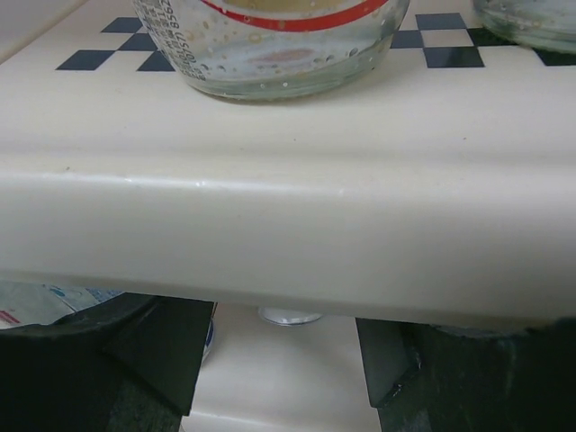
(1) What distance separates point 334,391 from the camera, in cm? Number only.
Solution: 21.9
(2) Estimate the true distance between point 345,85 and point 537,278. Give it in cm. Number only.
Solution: 4.9
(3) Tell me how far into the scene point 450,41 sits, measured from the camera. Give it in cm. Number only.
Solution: 8.5
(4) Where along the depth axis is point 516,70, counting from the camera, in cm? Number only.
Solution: 7.3
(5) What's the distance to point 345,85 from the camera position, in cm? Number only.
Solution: 7.3
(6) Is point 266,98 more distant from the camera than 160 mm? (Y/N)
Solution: N
